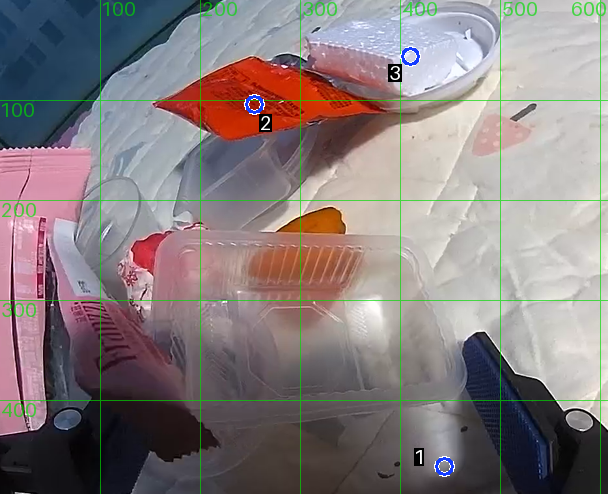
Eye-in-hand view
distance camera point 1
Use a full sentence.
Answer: Along the camera's viewing axis, point 1 is 10.5 cm out.
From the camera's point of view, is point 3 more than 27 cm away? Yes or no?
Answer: No
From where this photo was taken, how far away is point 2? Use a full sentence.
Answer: Seen from the camera, point 2 lies at a depth of 16.6 cm.
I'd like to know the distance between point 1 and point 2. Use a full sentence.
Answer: Between point 1 and point 2, the distance is 15.7 cm.
